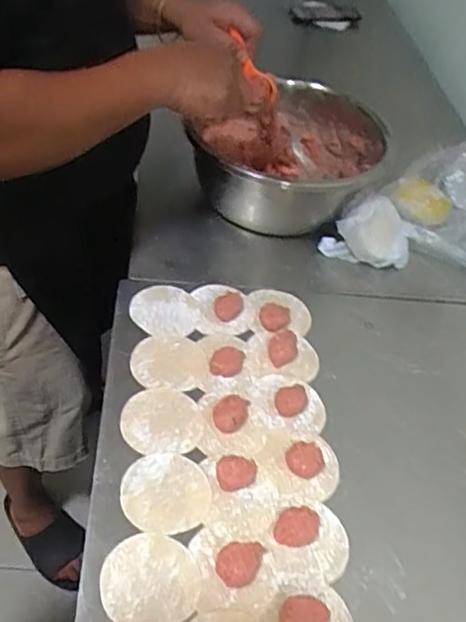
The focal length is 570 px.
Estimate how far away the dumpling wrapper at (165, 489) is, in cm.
55.1
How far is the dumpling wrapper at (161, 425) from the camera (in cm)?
60.3
